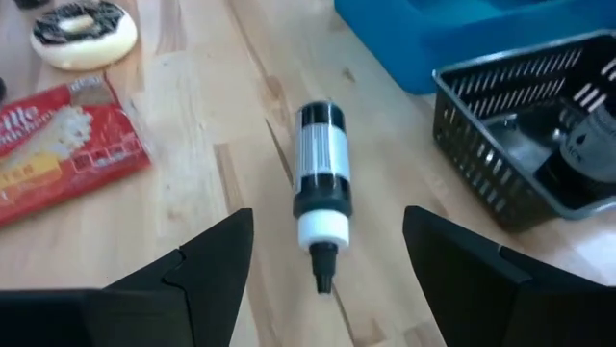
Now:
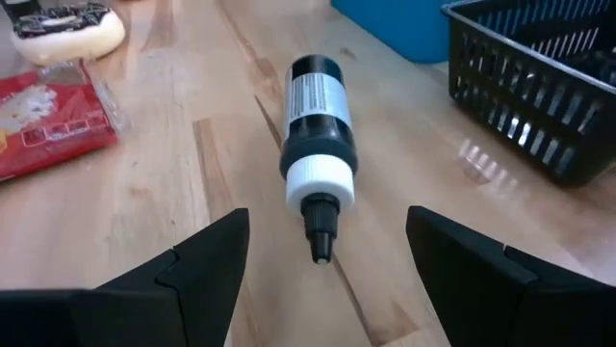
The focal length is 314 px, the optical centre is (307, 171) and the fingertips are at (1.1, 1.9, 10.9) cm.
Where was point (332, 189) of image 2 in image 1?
[334, 240]
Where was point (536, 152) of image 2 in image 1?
[491, 201]
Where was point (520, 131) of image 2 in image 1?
[481, 183]
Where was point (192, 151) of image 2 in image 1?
[216, 178]
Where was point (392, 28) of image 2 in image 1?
[390, 56]
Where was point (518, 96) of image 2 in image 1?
[482, 162]
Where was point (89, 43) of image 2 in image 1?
[107, 51]
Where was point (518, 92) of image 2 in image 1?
[482, 159]
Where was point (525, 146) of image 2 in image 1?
[483, 195]
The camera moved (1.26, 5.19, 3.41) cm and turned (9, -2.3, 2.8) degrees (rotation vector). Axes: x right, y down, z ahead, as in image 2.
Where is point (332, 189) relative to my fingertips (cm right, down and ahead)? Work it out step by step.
In image 1: (334, 240)
Lens distortion: small
With the camera's turn undone = (334, 240) rotated by (-9, 2.3, -2.8) degrees = (353, 293)
Disparity in y = 293 - 189 = 104 px
Pixels from centre = 293 - 171 = 122 px
Depth = (focal length * move down - pixels from centre * move ahead) / disparity = (314 * 5.19 - 122 * 3.41) / 104 = (1629.66 - 416.02) / 104 = 1213.64 / 104 = 11.7 cm
Right of the camera = (x - centre x) * depth / focal length = (332 - 307) * 11.7 / 314 = 0.9 cm
Down from the camera = (y - centre y) * depth / focal length = (189 - 171) * 11.7 / 314 = 0.7 cm
Offset = (right, down, depth) - fingertips = (0.9, 0.7, 11.7) - (1.1, 1.9, 10.9) = (-0.2, -1.2, 0.8) cm
Between the fingers? maybe
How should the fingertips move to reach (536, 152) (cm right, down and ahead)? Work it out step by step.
In image 1: (491, 201)
Lens distortion: small
With the camera's turn undone = (491, 201) rotated by (-9, 2.3, -2.8) degrees = (516, 243)
Disparity in y = 243 - 152 = 91 px
Pixels from centre = 243 - 171 = 72 px
Depth = (focal length * move down - pixels from centre * move ahead) / disparity = (314 * 5.19 - 72 * 3.41) / 91 = (1629.66 - 245.52) / 91 = 1384.14 / 91 = 15.2 cm
Right of the camera ≈ 11.3 cm
Down from the camera ≈ -0.9 cm
Offset = (right, down, depth) - fingertips = (11.3, -0.9, 15.2) - (1.1, 1.9, 10.9) = (10.2, -2.8, 4.3) cm
Between the fingers? no
